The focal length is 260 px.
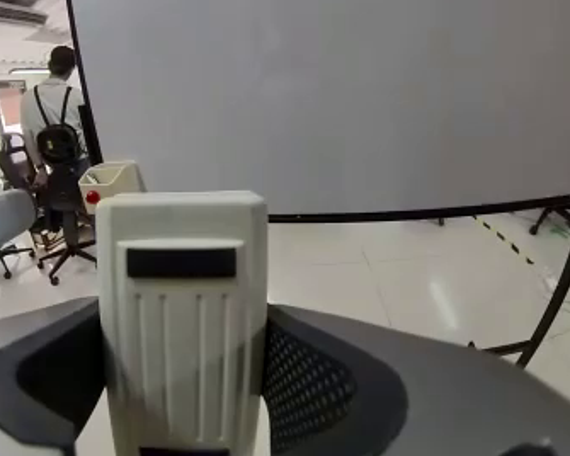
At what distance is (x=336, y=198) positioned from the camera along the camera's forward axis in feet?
1.697

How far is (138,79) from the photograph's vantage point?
1.348 feet

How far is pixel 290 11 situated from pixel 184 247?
46.3cm

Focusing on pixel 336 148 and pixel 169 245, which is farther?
pixel 336 148

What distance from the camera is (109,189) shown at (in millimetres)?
466

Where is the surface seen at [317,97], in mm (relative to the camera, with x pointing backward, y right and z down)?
(-425, 67, -219)

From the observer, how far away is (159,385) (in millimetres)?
75

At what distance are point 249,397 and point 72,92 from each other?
68.56 inches

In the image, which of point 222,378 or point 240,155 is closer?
point 222,378

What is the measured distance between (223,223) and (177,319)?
0.032 meters

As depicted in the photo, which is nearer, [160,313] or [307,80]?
[160,313]

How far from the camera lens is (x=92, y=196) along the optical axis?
0.472 m

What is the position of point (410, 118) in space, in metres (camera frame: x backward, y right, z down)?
(-0.433, 0.228, -0.174)

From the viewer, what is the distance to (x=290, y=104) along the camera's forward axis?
433 mm

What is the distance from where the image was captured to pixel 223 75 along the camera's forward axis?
409 mm

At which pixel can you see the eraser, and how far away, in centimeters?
[184, 342], 7.6 centimeters

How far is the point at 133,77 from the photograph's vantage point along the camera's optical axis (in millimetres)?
409

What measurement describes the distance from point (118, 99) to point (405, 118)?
58.4 cm
